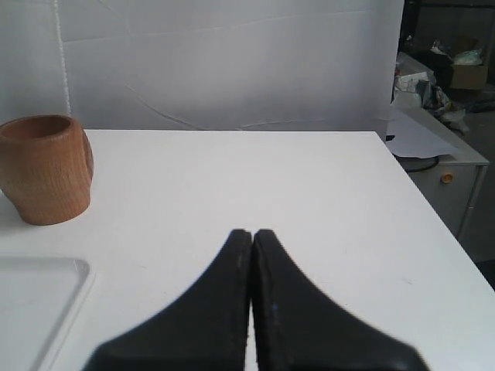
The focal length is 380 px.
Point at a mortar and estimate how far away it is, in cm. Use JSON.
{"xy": [45, 168], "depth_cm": 41.6}
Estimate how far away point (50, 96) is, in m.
0.778
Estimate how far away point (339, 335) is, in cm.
6.1
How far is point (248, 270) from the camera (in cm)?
9.5
